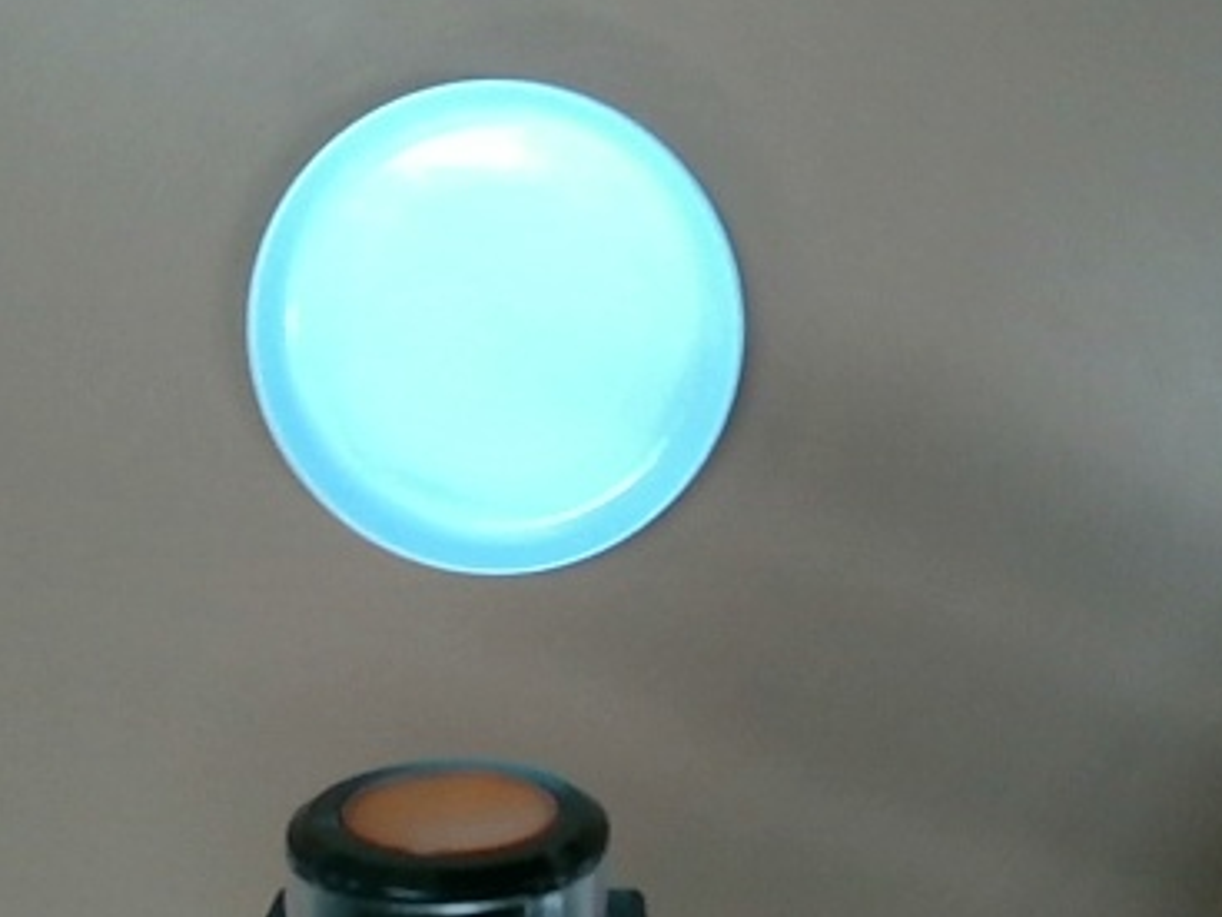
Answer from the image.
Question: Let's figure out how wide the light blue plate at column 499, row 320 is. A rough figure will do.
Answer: About 0.19 m, judging by the image.

